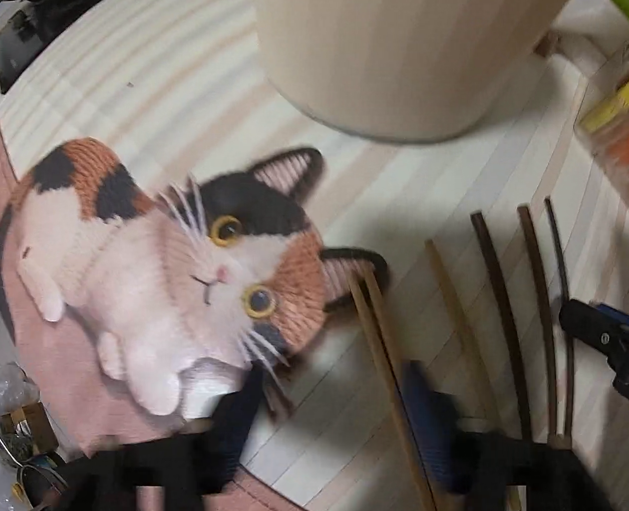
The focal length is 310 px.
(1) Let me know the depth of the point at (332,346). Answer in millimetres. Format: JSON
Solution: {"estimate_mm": 137}
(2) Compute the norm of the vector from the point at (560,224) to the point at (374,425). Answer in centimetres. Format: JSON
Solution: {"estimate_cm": 17}
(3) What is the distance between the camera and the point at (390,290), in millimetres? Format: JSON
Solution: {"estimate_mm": 143}
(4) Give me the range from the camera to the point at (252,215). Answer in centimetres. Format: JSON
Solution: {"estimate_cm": 15}
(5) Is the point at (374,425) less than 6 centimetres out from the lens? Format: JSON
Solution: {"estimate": false}
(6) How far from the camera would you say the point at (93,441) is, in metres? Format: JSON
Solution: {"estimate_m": 0.12}
